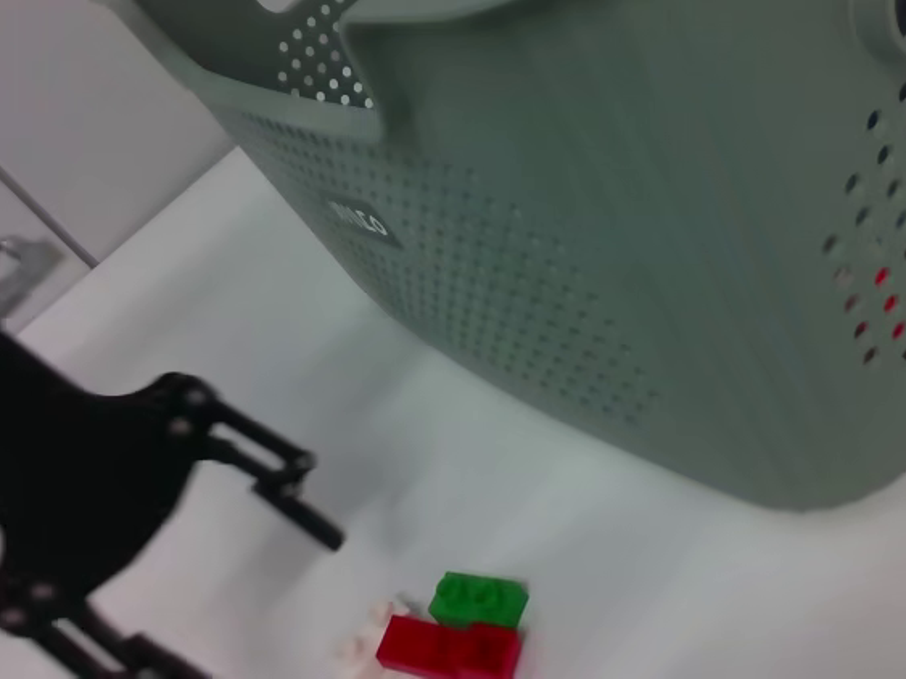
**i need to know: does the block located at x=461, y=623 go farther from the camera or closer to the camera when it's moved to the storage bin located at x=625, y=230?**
closer

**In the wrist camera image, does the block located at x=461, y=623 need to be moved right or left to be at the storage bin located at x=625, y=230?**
right

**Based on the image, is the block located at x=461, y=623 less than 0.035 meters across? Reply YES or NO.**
YES

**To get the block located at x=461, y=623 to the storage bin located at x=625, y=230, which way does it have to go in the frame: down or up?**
up

